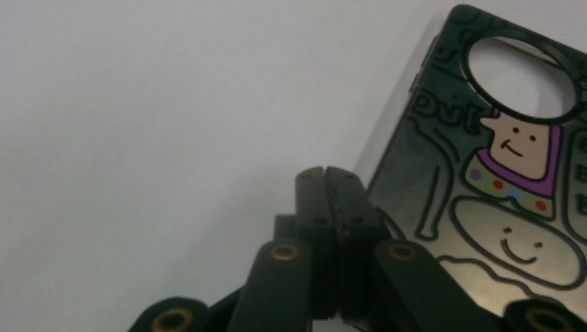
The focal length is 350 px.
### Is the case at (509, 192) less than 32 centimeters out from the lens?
yep

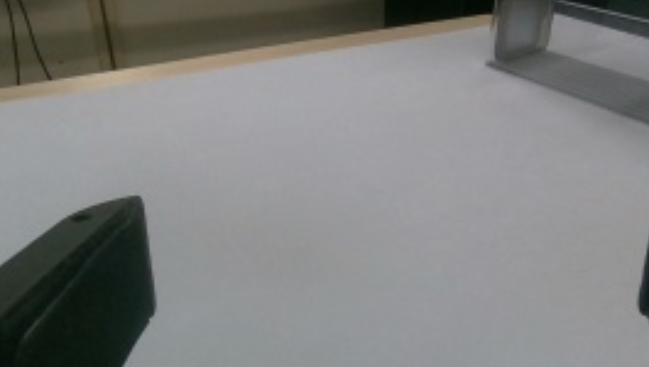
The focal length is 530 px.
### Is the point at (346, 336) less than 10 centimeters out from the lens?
nope

